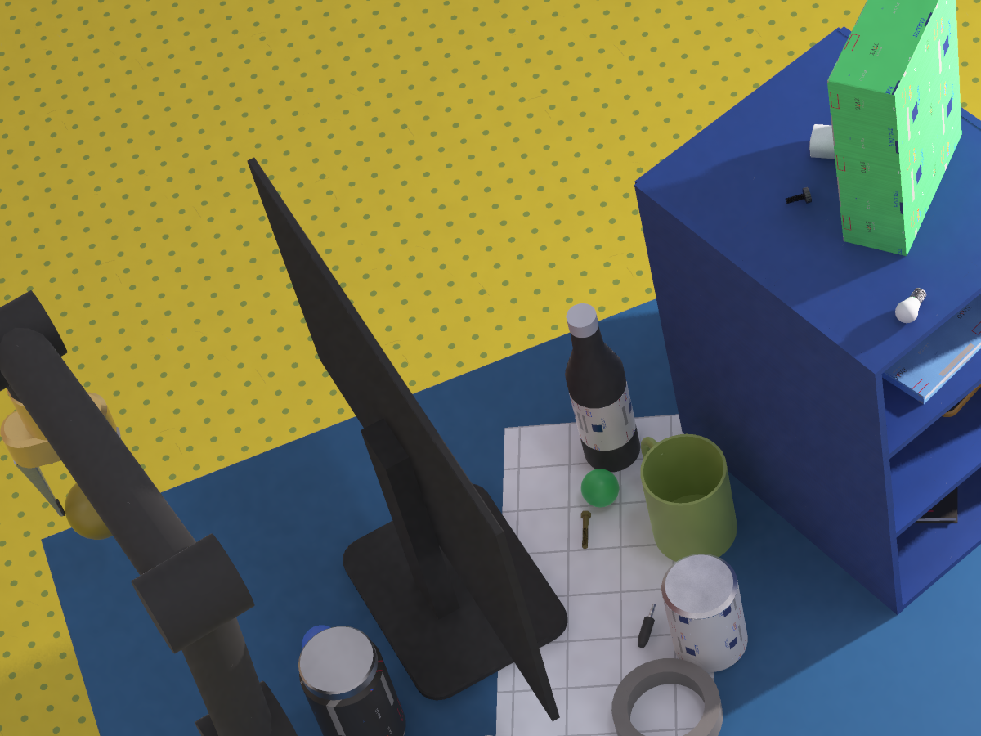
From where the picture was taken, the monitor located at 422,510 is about 2.6 m away.
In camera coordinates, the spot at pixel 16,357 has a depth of 2.4 m.
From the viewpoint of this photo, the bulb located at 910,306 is 2.3 m away.
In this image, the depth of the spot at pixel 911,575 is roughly 2.7 m.
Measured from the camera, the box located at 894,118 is 2.3 m away.
